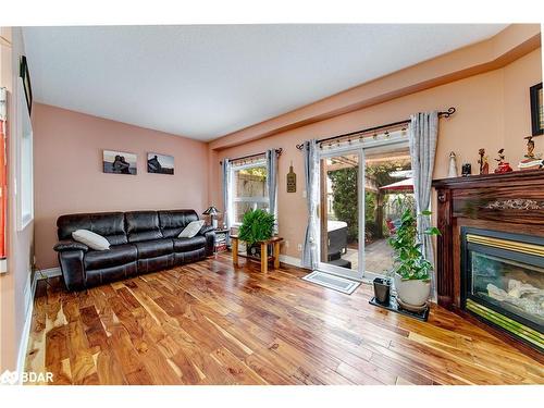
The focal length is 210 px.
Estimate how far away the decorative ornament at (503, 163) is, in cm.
182.1
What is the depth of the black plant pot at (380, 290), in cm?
228.5
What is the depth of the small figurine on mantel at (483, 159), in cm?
198.7
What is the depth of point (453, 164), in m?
2.14
